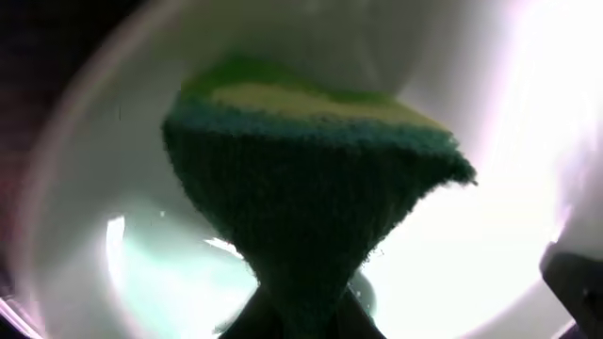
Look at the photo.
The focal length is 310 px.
Query: Is the point at (x=207, y=246) nearer to the camera than the green-and-yellow sponge at (x=311, y=217), or the other way round?
Result: The green-and-yellow sponge at (x=311, y=217).
Query: the depth at the point at (x=461, y=41)? Answer in centimetres.
Result: Around 8.0 cm.
Query: What is the depth value of the point at (x=268, y=69)? Answer in centimetres.
Result: Around 7.4 cm.
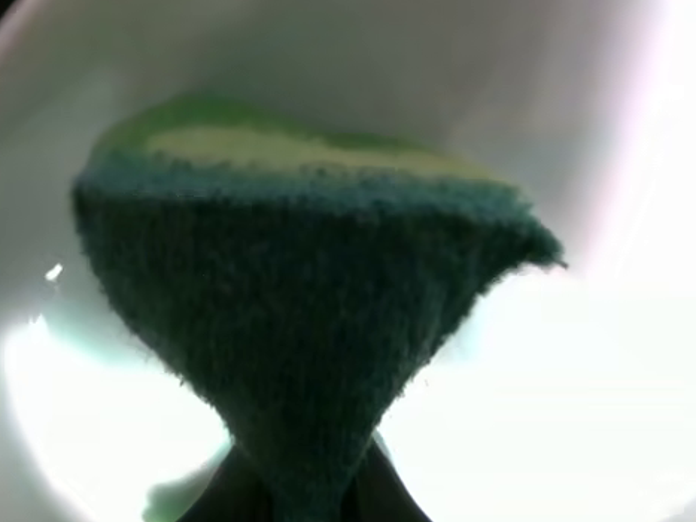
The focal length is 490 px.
Query: Is the point at (x=319, y=327) nearer to the camera than the point at (x=677, y=199), or the other way round?
Result: The point at (x=319, y=327).
Query: the depth at the dark green sponge at (x=303, y=318)? Answer in centimetres.
Result: Around 6.9 cm.
Query: What is the depth value of the point at (x=8, y=133)? Answer in centimetres.
Result: Around 7.0 cm.
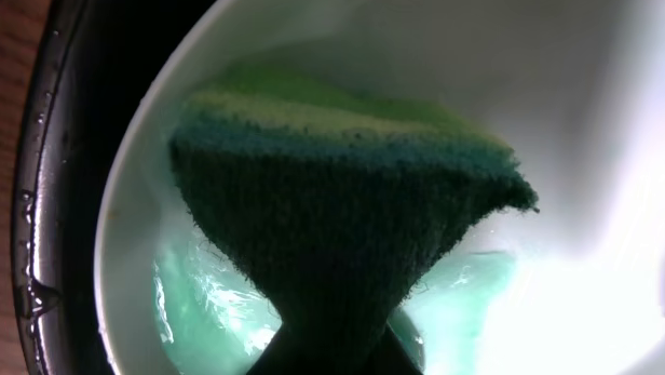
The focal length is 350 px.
Query: Is the point at (x=448, y=352) nearer to the camera than the green sponge at (x=343, y=200), or the other way round?
Result: The green sponge at (x=343, y=200).
Query: the depth at the point at (x=92, y=204)? Answer in centimetres.
Result: Around 7.7 cm.
Query: What is the depth value of the point at (x=259, y=43)? Answer in centimetres.
Result: Around 7.2 cm.
